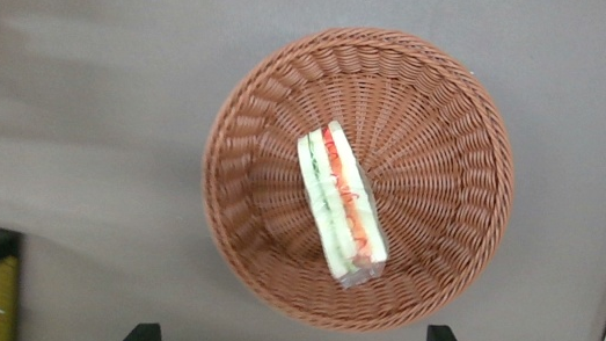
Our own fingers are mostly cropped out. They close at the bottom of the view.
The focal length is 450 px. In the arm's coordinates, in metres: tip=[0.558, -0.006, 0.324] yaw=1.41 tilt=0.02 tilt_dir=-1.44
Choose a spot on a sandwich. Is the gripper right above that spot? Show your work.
Sandwich: pixel (342, 207)
Going straight down, the gripper lands at: (321, 201)
Offset right in the picture: about 0.018 m
Offset up in the picture: about -0.004 m
Picture right, in the arm's axes = (cos(yaw), sin(yaw)) = (cos(1.41), sin(1.41)) = (0.160, 0.987)
Picture up, in the arm's axes = (-sin(yaw), cos(yaw)) = (-0.987, 0.160)
Move = offset right * picture right + offset up * picture up = 0.018 * (0.160, 0.987) + (-0.004) * (-0.987, 0.160) = (0.007, 0.017) m
Goal = tip + move = (0.558, -0.006) + (0.007, 0.017) = (0.565, 0.011) m
Distance to move = sqrt(0.007^2 + 0.017^2) = 0.018 m
Lined up (within 0.02 m)? 0.018 < 0.02, so yes
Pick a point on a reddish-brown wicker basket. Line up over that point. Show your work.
Reddish-brown wicker basket: pixel (455, 123)
Going straight down, the gripper lands at: (321, 201)
Offset right in the picture: about 0.131 m
Offset up in the picture: about 0.064 m
Picture right, in the arm's axes = (cos(yaw), sin(yaw)) = (cos(1.41), sin(1.41)) = (0.160, 0.987)
Picture up, in the arm's axes = (-sin(yaw), cos(yaw)) = (-0.987, 0.160)
Move = offset right * picture right + offset up * picture up = 0.131 * (0.160, 0.987) + 0.064 * (-0.987, 0.160) = (-0.042, 0.140) m
Goal = tip + move = (0.558, -0.006) + (-0.042, 0.140) = (0.516, 0.134) m
Distance to move = sqrt((-0.042)^2 + 0.140^2) = 0.146 m
Lined up before the move (within 0.02 m)? 0.146 >= 0.02, so no
